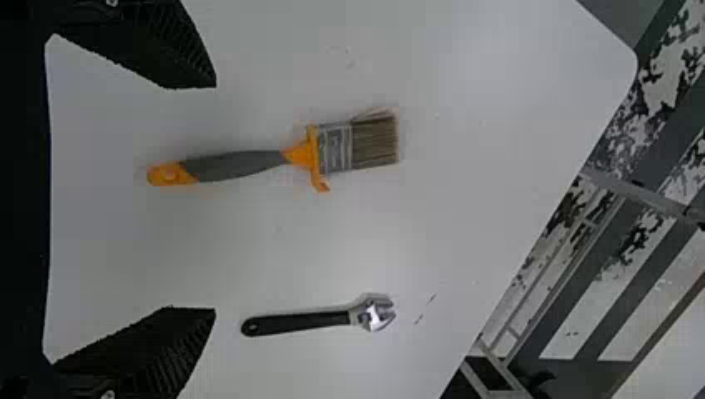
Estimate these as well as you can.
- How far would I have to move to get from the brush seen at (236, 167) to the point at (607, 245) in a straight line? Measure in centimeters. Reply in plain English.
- Roughly 232.5 centimetres in a straight line.
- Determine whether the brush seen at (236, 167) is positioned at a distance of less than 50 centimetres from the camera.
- Yes
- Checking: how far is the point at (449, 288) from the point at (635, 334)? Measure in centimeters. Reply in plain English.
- Somewhere around 316.2 centimetres.
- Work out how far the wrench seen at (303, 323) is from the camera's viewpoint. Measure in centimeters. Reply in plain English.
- Approximately 42.2 centimetres.
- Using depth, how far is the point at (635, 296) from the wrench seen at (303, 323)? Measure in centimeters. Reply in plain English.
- They're about 291.3 centimetres apart.
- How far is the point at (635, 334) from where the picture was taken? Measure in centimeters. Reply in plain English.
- Roughly 273.9 centimetres.
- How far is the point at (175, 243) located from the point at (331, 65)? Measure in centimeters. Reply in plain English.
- approx 21.8 centimetres
